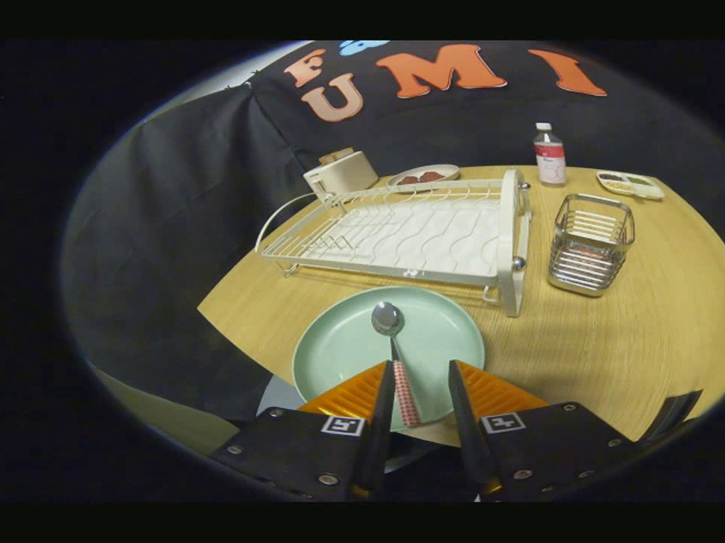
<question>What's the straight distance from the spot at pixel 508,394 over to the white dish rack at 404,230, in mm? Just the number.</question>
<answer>349</answer>
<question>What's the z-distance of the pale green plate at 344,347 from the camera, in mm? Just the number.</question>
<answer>249</answer>
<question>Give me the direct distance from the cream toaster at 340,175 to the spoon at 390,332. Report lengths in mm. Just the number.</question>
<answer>566</answer>
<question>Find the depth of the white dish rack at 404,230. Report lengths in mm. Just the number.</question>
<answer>396</answer>
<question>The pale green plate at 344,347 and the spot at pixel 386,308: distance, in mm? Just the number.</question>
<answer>71</answer>
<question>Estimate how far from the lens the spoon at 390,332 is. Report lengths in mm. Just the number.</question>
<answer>231</answer>
